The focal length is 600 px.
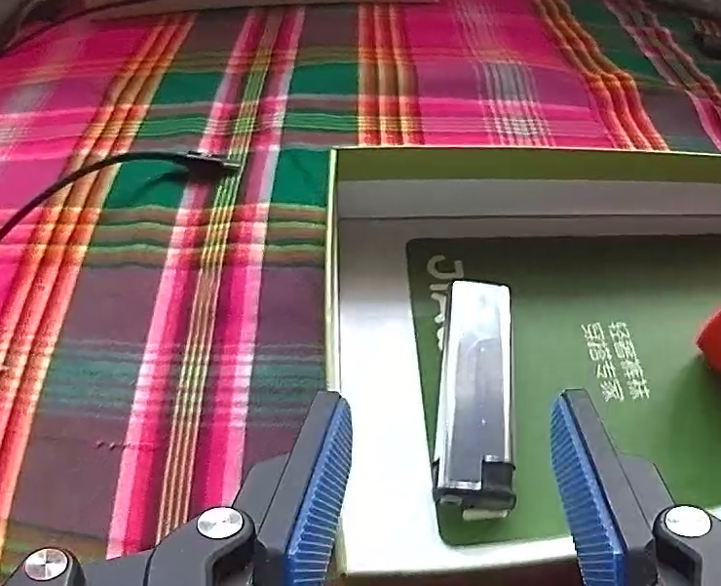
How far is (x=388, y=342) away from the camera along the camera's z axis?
0.198 m

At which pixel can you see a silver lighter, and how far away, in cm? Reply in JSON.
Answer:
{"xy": [474, 389], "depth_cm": 17.4}

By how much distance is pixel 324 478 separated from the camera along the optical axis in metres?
0.099

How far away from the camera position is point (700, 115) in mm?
298

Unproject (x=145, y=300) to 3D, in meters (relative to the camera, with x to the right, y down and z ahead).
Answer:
(-0.079, 0.004, 0.211)

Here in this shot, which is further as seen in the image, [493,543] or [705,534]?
[493,543]

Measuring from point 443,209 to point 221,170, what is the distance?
0.099 metres

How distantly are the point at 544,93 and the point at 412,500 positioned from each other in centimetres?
23.3

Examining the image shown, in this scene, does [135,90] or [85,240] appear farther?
[135,90]

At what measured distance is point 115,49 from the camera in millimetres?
338

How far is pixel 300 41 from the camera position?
0.339 metres

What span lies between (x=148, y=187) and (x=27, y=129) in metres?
0.104

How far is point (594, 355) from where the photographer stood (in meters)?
0.193

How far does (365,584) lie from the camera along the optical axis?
126 millimetres

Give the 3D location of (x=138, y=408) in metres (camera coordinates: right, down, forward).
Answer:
(-0.072, 0.037, 0.184)

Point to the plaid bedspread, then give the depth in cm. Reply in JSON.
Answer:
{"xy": [59, 331], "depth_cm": 20.1}

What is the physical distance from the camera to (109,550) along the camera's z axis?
153mm

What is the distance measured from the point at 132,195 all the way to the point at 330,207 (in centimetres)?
10.7

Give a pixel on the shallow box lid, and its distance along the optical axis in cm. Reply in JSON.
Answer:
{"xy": [586, 175], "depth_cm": 21.8}
